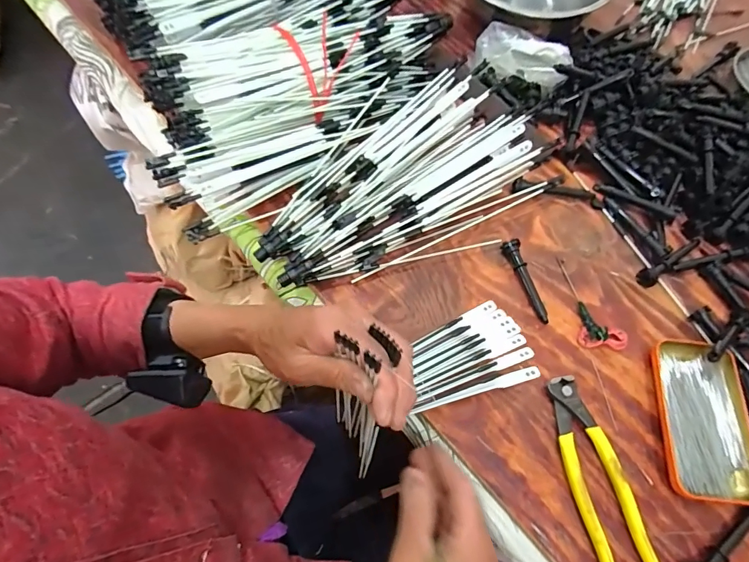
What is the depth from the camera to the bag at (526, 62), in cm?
53.4
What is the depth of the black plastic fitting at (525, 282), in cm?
43.0
